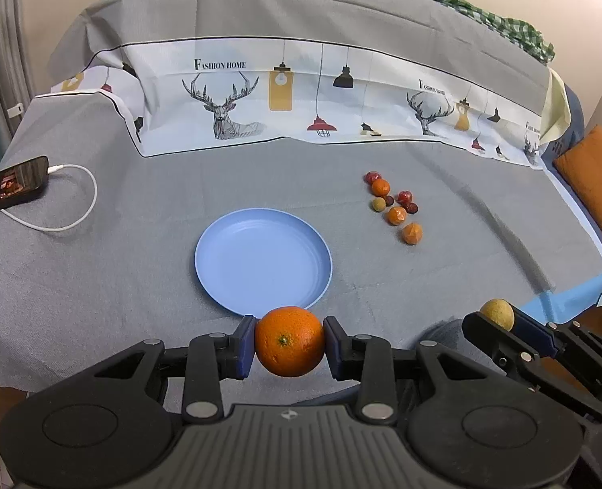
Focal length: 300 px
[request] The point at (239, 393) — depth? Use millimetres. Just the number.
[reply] 318
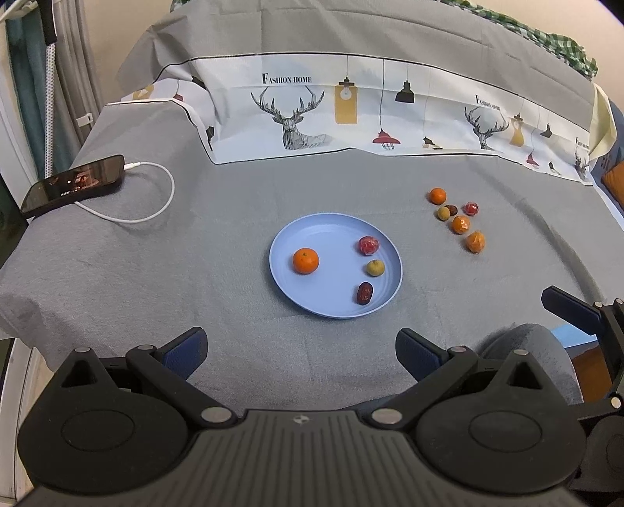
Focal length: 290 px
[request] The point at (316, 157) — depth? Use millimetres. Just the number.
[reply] 633
